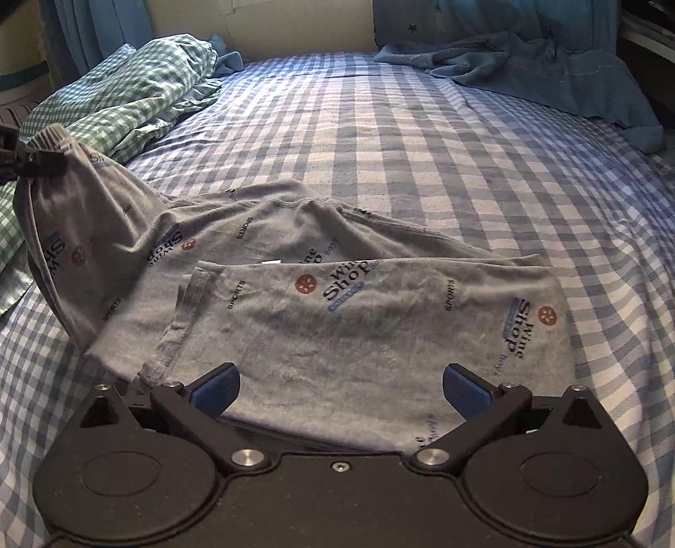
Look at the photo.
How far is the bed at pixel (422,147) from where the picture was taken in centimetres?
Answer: ~39.4 centimeters
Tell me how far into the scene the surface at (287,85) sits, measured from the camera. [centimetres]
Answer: ~62.2 centimeters
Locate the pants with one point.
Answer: (338,329)
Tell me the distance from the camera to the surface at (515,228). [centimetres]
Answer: ~29.1 centimeters
